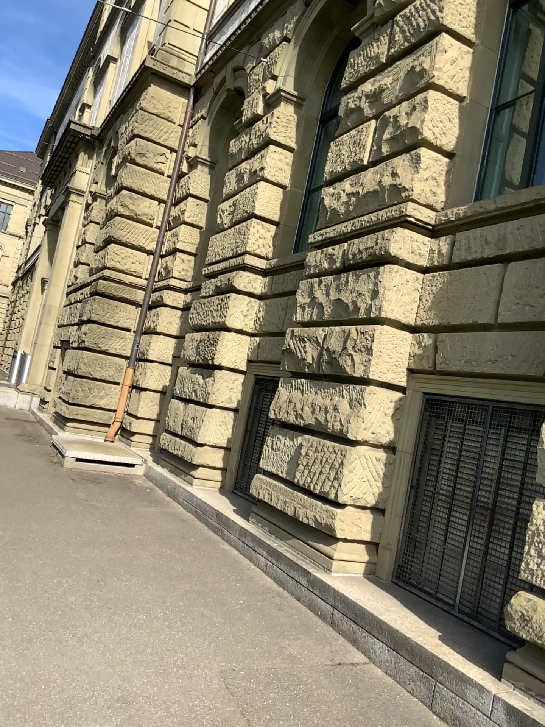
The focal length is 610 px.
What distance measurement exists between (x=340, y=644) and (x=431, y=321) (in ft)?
8.29

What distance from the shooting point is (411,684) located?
3.51m

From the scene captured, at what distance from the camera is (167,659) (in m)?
3.34

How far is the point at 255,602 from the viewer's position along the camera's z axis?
4.30m

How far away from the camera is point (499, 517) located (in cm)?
419

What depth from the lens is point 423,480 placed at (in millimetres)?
4977

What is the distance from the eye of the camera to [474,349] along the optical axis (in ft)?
14.6

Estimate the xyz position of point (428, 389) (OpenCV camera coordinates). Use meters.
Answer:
(1.27, 0.27, 4.89)

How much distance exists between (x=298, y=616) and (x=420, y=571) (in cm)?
114

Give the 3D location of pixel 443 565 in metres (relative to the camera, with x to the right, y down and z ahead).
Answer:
(1.29, 1.58, 4.56)

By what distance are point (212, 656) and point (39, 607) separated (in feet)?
3.59

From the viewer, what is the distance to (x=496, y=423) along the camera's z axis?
14.2 feet

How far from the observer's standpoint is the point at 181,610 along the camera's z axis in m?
3.94

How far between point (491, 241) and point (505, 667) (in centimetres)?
284

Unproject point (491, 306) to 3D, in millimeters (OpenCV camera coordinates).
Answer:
(1588, -354, 4379)

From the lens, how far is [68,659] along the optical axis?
3.15 m
